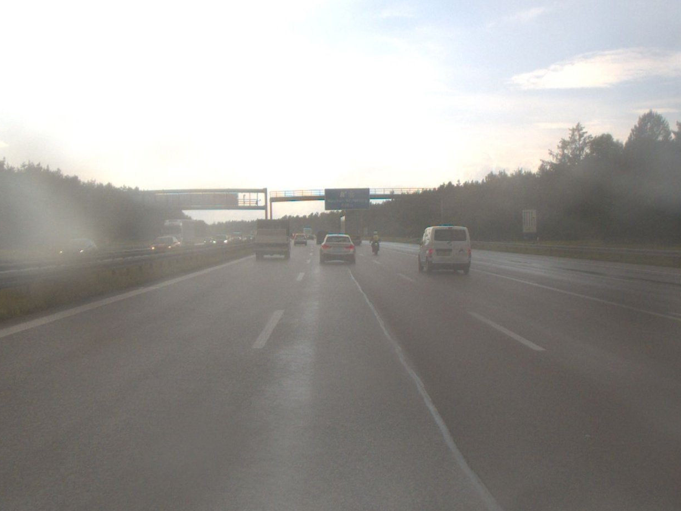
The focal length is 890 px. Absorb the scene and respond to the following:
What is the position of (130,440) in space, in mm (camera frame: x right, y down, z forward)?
(-1599, 1346, 6862)

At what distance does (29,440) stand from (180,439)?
3.61 feet

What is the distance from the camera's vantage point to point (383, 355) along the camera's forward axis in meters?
11.4

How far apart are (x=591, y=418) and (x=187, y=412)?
3.49m

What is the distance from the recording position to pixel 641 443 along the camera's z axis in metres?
6.62

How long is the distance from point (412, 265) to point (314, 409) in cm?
2626

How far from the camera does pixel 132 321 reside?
1594 cm

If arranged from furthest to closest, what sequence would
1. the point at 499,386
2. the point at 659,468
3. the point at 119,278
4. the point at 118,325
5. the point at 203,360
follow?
the point at 119,278 > the point at 118,325 > the point at 203,360 > the point at 499,386 > the point at 659,468

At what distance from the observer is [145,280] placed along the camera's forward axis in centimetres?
2819

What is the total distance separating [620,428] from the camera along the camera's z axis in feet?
23.7

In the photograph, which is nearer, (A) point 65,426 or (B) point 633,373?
(A) point 65,426

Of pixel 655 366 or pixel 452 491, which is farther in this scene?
pixel 655 366

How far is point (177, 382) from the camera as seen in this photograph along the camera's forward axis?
30.9ft

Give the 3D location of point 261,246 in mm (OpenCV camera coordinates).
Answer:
(-4569, -515, 52030)

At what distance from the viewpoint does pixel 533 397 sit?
8.59 m

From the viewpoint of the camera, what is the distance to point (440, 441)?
6742 mm

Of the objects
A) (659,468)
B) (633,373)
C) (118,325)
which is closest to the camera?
(659,468)

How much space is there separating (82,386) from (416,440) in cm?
402

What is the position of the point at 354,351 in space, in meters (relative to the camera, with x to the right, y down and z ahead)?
(0.18, 1.22, 11.96)

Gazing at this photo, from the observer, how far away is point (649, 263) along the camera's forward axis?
47575 millimetres

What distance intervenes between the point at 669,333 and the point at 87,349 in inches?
356

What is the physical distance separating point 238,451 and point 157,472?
2.31 ft

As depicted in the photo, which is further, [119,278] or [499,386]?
[119,278]
